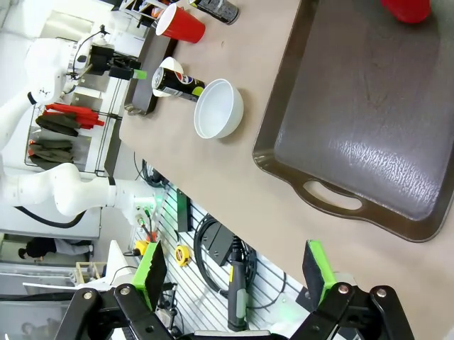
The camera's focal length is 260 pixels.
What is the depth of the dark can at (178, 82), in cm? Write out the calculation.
True size ≈ 5.0 cm
Opposite edges: (174, 95), (181, 73)
Size in pixels = √((181 − 174)² + (95 − 73)²) = 23 px
Depth = focal length × true size / size in pixels = 260 × 5.0 / 23 = 56.5 cm
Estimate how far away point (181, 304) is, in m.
0.796
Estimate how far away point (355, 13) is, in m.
0.299
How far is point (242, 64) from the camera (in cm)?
48.7
